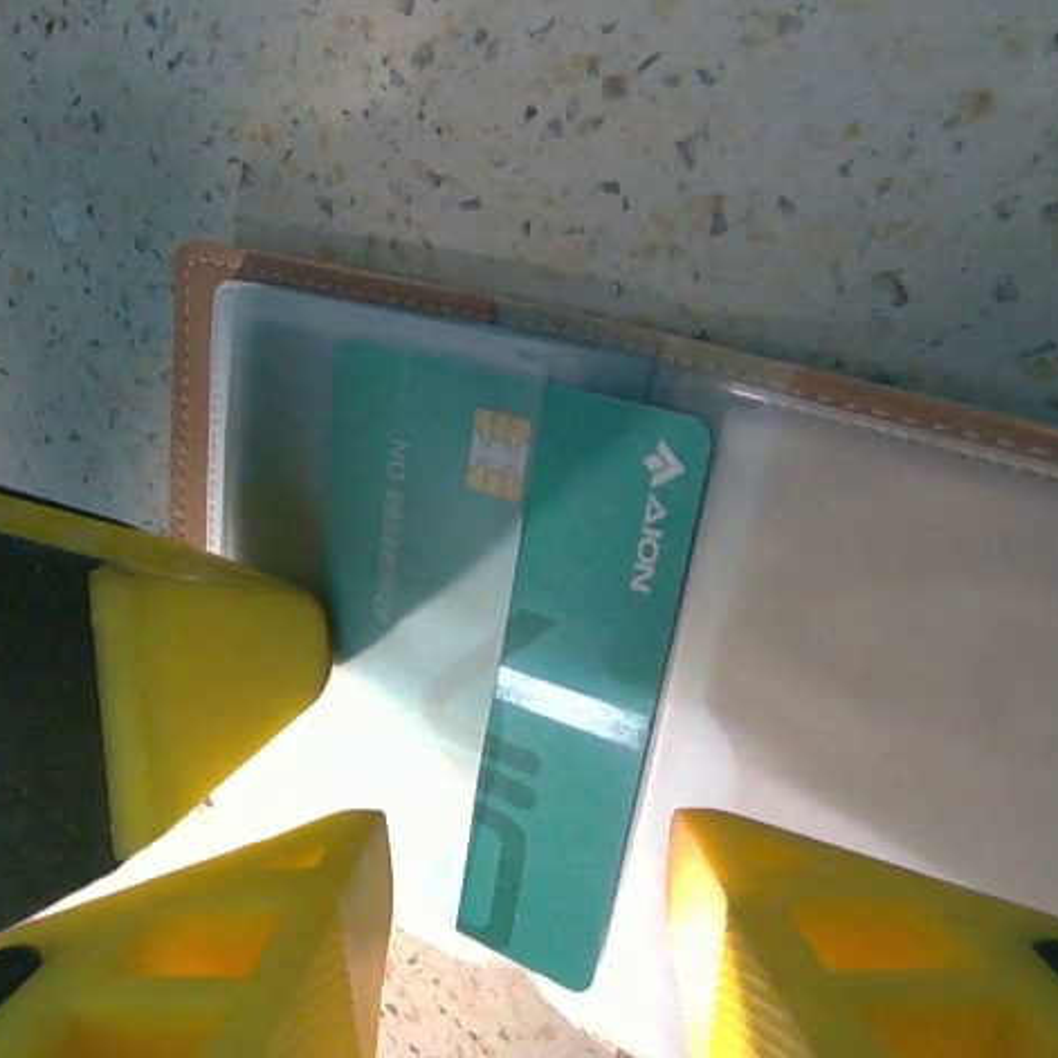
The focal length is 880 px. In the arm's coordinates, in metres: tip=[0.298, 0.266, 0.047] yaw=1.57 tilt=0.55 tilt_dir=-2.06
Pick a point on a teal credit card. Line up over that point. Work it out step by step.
Teal credit card: at (618, 468)
Where the gripper would land: (619, 758)
Offset right in the image ≈ 0.000 m
Offset up in the image ≈ 0.038 m
Image right, in the arm's axes = (cos(yaw), sin(yaw)) = (cos(1.57), sin(1.57)) = (0.001, 1.000)
Image up, in the arm's axes = (-sin(yaw), cos(yaw)) = (-1.000, 0.001)
Move = offset right · image right + offset up · image up = 0.000 · (0.001, 1.000) + 0.038 · (-1.000, 0.001) = (-0.038, 0.000) m
New position = tip + move = (0.298, 0.266) + (-0.038, 0.000) = (0.260, 0.266) m
Length of the move = √((-0.038)² + 0.000²) = 0.038 m
Lined up to begin with (within 0.02 m)? 0.038 ≥ 0.02, so no
